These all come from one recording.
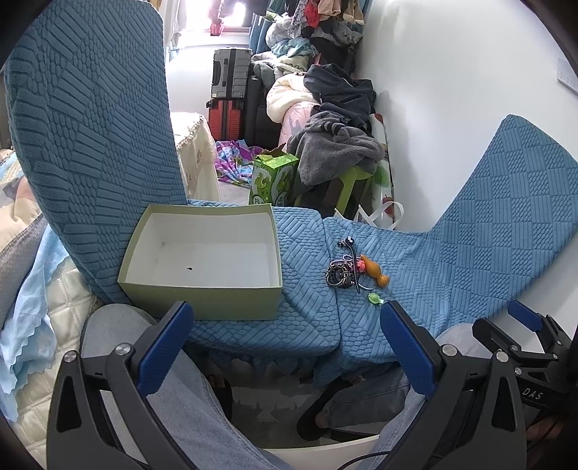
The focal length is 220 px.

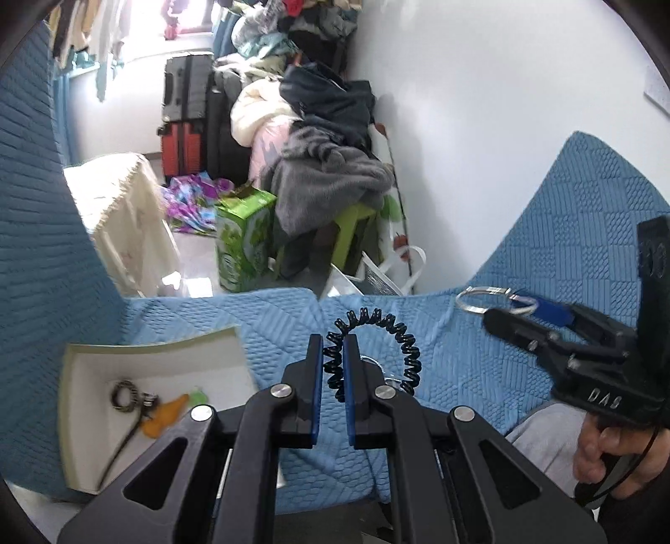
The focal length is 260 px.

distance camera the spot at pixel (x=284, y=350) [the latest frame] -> About 14.5 in.
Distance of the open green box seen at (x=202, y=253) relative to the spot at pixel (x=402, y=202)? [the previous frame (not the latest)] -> About 32.0 in.
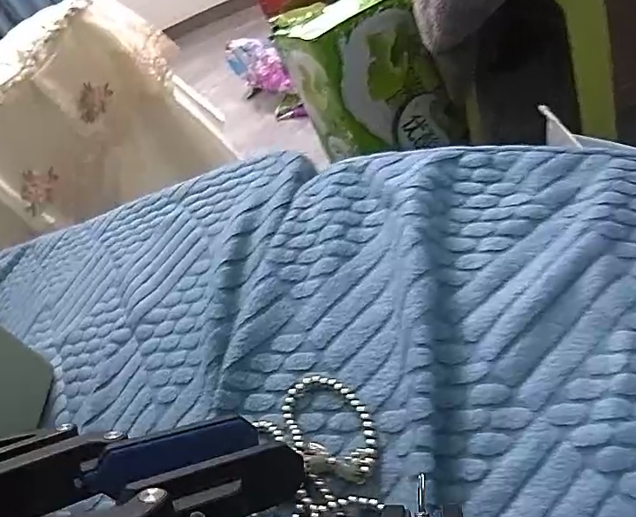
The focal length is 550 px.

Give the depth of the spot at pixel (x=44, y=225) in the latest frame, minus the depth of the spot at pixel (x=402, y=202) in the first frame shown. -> -11.7 in.
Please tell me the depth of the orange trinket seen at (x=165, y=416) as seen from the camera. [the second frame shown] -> About 9.3 in.
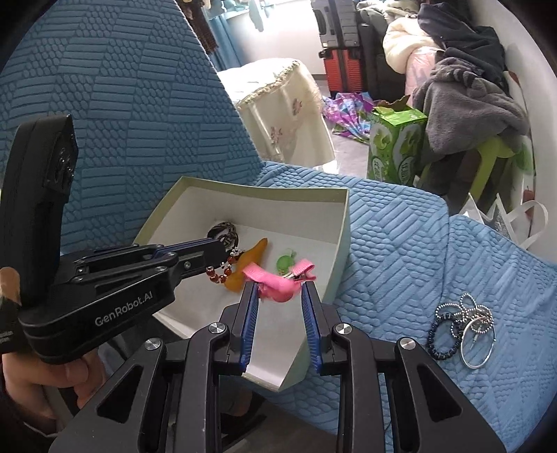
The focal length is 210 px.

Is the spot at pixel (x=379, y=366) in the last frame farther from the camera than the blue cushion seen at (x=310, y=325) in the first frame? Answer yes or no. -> No.
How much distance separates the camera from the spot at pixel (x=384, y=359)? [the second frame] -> About 15.6 in.
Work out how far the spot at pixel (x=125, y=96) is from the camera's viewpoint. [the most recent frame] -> About 6.8 in.
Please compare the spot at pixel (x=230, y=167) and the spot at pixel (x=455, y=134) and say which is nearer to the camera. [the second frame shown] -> The spot at pixel (x=455, y=134).
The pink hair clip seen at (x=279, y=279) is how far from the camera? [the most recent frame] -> About 4.7 in.
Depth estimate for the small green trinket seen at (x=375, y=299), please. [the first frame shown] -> About 15.9 in.
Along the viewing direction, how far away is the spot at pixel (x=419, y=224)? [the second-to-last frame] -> About 8.6 in.
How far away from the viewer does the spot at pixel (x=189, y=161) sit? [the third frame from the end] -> About 47.3 in.
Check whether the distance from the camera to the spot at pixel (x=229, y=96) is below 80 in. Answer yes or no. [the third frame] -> Yes.
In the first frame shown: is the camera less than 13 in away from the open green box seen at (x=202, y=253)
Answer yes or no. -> No.
